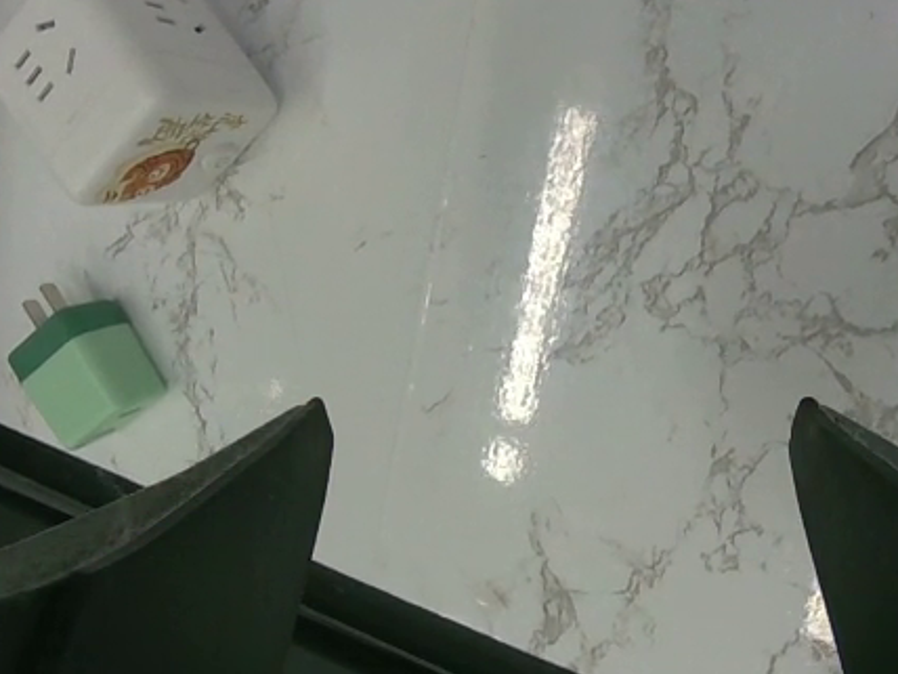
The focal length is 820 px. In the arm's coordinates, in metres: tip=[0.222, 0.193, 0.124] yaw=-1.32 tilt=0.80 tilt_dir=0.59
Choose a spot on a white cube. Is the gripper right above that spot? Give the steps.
White cube: pixel (124, 76)
Spot straight below the gripper: (681, 333)
Gap right in the picture ≈ -0.151 m
Gap up in the picture ≈ 0.079 m
Picture right, in the arm's axes = (cos(yaw), sin(yaw)) = (cos(-1.32), sin(-1.32)) = (0.248, -0.969)
Picture up, in the arm's axes = (-sin(yaw), cos(yaw)) = (0.969, 0.248)
Move = gap right · picture right + gap up · picture up = -0.151 · (0.248, -0.969) + 0.079 · (0.969, 0.248) = (0.039, 0.166) m
Target = tip + move = (0.222, 0.193) + (0.039, 0.166) = (0.261, 0.359) m
Distance to move = √(0.039² + 0.166²) = 0.171 m
Lined up (within 0.02 m)? 0.171 ≥ 0.02, so no
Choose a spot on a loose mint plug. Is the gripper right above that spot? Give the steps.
Loose mint plug: pixel (87, 370)
Spot straight below the gripper: (681, 333)
Gap right in the picture ≈ -0.217 m
Gap up in the picture ≈ -0.019 m
Picture right, in the arm's axes = (cos(yaw), sin(yaw)) = (cos(-1.32), sin(-1.32)) = (0.248, -0.969)
Picture up, in the arm's axes = (-sin(yaw), cos(yaw)) = (0.969, 0.248)
Move = gap right · picture right + gap up · picture up = -0.217 · (0.248, -0.969) + (-0.019) · (0.969, 0.248) = (-0.072, 0.206) m
Target = tip + move = (0.222, 0.193) + (-0.072, 0.206) = (0.150, 0.399) m
Distance to move = √((-0.072)² + 0.206²) = 0.218 m
Lined up (within 0.02 m)? 0.218 ≥ 0.02, so no
